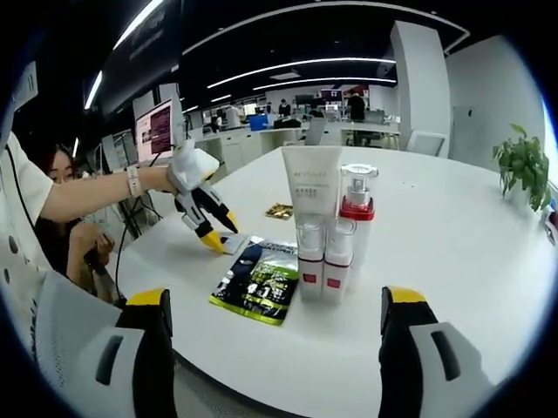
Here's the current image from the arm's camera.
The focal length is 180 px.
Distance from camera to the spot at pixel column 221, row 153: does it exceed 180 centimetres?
yep
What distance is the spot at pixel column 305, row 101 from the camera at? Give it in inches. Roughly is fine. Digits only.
175
